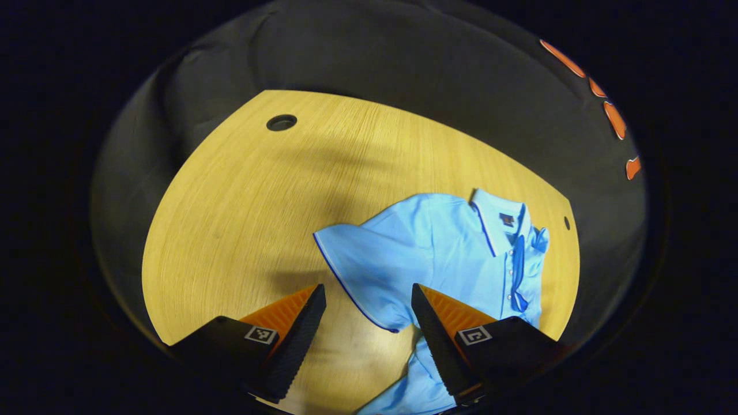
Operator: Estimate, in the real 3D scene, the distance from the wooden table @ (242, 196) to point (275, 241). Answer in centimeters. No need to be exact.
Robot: about 8 centimetres
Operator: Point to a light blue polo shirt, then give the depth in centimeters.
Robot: (450, 253), 22 centimetres
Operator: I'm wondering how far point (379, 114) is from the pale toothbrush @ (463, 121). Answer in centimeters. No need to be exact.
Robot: not in the image
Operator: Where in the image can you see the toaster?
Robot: not in frame
